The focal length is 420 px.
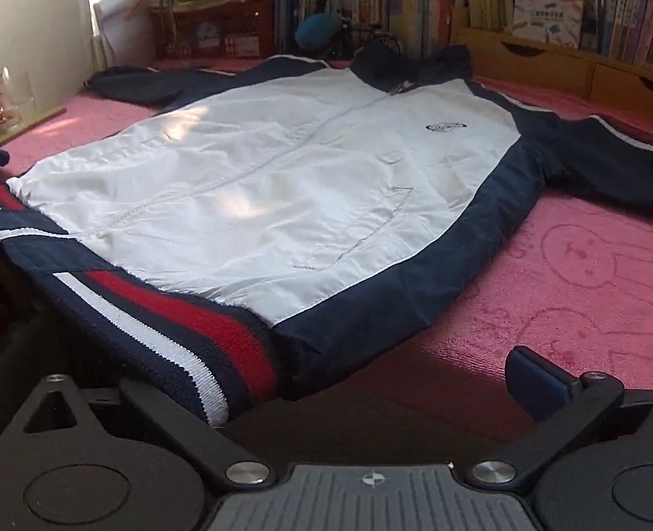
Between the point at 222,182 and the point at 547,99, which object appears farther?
the point at 547,99

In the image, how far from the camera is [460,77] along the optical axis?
54.8 cm

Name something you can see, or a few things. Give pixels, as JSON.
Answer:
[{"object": "striped hem", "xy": [185, 319]}]

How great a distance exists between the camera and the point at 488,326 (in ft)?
0.729

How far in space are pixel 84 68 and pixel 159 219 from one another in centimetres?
76.0

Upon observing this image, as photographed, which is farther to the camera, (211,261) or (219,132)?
(219,132)

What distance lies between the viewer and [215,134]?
40.4cm

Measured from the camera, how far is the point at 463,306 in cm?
23.5

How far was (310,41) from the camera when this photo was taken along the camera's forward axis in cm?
72.2

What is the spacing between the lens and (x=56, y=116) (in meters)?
0.636

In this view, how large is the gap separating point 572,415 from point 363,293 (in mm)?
150

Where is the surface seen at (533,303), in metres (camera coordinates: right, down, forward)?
(0.125, 0.024, 0.232)

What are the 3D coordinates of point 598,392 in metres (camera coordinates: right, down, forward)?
(0.058, 0.028, 0.074)

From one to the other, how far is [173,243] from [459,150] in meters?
0.256

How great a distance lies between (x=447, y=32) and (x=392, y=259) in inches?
23.09

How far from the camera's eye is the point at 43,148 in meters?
0.508

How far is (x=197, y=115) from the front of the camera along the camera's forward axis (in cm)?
45.8

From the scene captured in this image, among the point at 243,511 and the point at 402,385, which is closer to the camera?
the point at 243,511
